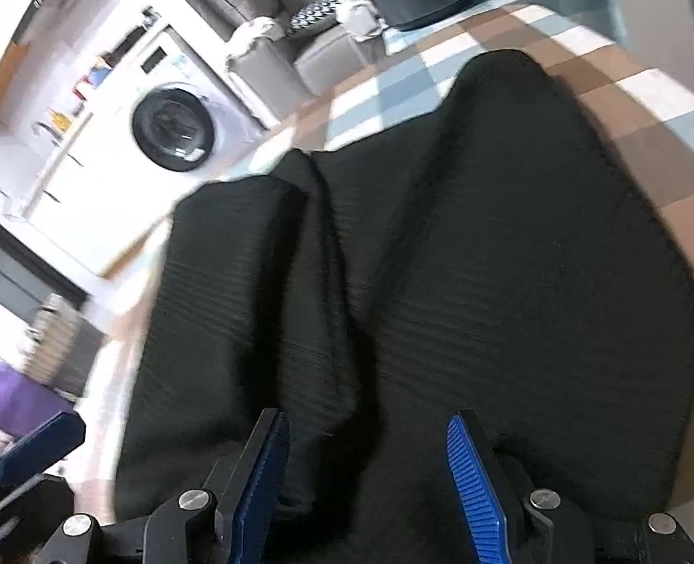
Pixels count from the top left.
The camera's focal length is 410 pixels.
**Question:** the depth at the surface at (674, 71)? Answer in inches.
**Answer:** 16

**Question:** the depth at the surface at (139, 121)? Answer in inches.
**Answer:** 74

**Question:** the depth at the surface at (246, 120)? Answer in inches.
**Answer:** 75

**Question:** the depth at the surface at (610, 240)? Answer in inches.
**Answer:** 6

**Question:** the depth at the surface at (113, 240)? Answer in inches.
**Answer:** 105

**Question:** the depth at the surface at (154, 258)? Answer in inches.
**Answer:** 23

